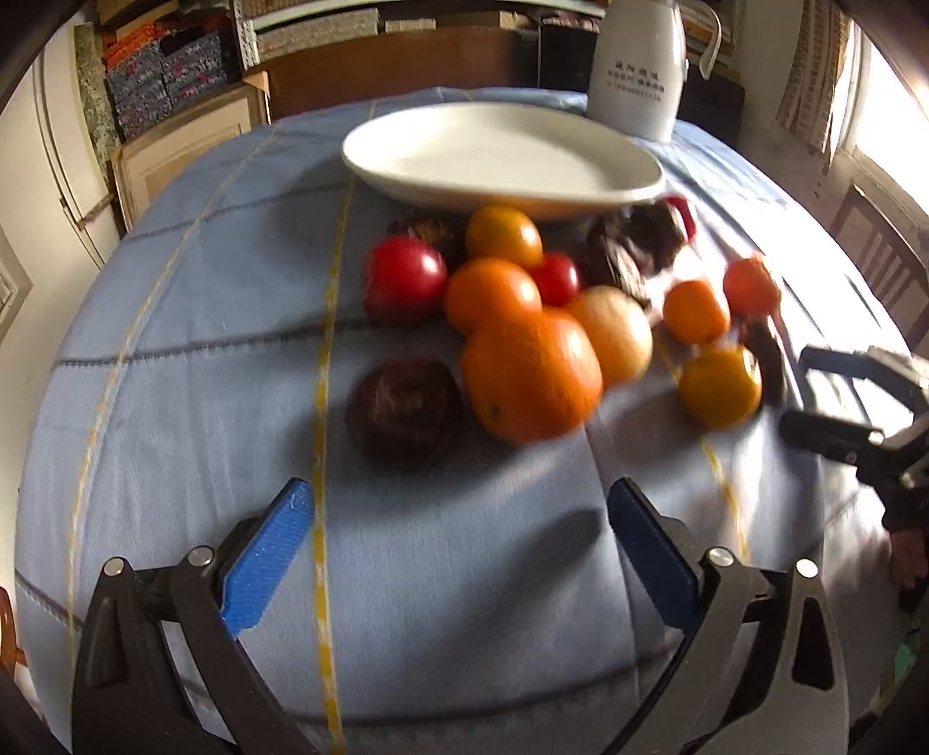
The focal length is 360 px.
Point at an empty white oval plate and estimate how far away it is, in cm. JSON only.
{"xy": [500, 150], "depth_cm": 27.7}
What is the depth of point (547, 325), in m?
0.10
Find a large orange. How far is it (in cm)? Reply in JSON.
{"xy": [529, 377], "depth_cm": 9.9}
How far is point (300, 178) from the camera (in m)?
0.27
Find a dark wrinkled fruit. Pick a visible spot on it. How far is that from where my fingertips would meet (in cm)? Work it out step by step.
Where the fingertips would meet: at (459, 475), depth: about 13.1 cm
Dark wrinkled fruit: at (404, 409), depth: about 11.5 cm
Ahead = object depth - fingertip depth = 11.5 - 13.1 = -1.6 cm
Right of the fingertips: about -1.8 cm
Down from the fingertips: about -2.6 cm
Distance = sqrt(ahead^2 + right^2 + down^2) = sqrt((-1.6)^2 + (-1.8)^2 + (-2.6)^2) = 3.5 cm
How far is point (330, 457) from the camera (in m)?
0.13
